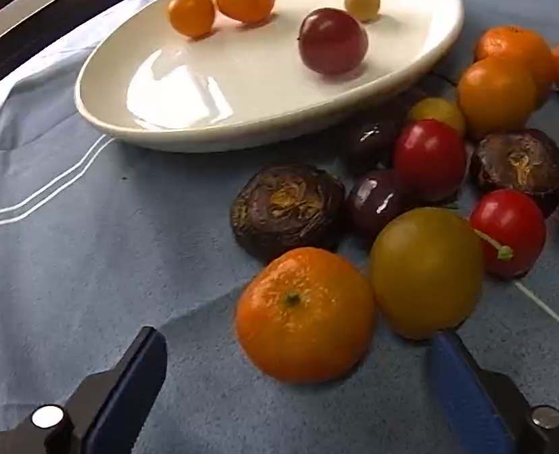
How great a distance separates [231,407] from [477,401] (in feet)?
0.268

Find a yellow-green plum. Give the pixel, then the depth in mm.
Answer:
(426, 271), 113 mm

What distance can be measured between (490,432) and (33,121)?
1.214 feet

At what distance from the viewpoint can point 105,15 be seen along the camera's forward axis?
17.23 inches

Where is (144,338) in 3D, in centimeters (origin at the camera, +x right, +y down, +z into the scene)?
(-3.6, 2.9, 10.3)

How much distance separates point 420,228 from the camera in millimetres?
120

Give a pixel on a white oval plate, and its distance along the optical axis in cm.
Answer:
[140,107], 24.6 cm

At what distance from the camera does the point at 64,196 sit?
0.736ft

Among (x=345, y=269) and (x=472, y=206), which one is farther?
(x=472, y=206)

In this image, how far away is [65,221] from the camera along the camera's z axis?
209mm

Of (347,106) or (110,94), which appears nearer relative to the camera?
(347,106)

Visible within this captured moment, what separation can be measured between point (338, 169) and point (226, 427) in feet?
0.386

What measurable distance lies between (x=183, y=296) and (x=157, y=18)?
254 mm

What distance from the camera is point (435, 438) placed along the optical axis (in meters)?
0.107

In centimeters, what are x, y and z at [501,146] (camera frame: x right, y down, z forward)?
(8.9, -3.3, 14.9)

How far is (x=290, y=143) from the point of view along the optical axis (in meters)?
0.200

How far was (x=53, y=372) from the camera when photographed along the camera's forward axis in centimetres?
15.0

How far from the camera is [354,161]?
16.9cm

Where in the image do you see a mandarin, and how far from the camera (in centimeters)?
(303, 315), 11.4 centimeters

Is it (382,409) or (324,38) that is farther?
(324,38)
